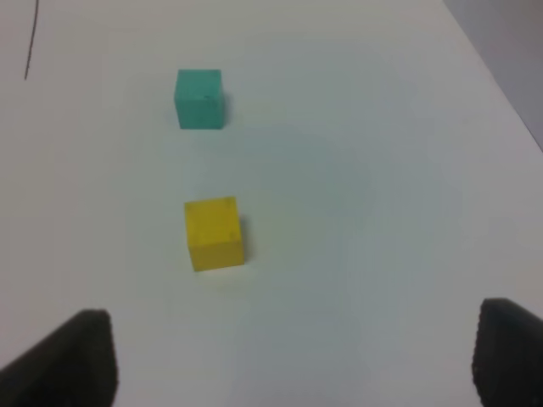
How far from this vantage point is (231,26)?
0.603m

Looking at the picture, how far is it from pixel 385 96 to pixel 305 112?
3.36 inches

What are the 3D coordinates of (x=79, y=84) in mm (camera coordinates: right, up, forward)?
(-199, 128, 538)

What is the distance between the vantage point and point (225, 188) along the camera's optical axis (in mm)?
451

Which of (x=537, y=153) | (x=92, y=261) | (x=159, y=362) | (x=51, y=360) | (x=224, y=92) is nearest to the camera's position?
(x=51, y=360)

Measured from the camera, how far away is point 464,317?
0.371 meters

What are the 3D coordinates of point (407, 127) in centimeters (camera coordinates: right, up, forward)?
(13.2, 7.6, 49.2)

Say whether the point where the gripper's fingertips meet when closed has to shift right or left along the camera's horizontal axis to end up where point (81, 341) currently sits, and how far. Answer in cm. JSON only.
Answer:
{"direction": "left", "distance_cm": 4.2}

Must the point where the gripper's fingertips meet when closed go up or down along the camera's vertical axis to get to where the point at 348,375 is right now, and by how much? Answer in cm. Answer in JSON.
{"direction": "down", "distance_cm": 8.3}

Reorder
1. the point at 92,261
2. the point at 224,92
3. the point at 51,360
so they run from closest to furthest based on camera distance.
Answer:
the point at 51,360, the point at 92,261, the point at 224,92

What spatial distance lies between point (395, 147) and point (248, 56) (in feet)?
0.663

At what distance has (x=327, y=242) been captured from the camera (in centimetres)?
41.3

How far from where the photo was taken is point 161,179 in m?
0.459

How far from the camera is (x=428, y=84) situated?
53.1 cm

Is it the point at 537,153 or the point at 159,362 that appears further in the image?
the point at 537,153

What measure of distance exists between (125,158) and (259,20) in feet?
0.830

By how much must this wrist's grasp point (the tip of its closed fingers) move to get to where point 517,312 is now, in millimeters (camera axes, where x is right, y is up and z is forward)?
(47, 9, -13)

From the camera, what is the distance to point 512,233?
1.358 ft

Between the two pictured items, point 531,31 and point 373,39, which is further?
point 373,39

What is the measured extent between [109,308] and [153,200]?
0.339ft

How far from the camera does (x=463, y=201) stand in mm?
436

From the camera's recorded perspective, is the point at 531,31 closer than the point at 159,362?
No

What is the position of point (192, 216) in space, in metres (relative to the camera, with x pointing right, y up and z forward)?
(-0.059, -0.007, 0.388)

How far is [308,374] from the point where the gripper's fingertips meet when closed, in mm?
244

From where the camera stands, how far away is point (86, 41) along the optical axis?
583 millimetres

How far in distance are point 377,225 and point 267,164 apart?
11.5 centimetres

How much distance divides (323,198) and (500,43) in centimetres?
26.2
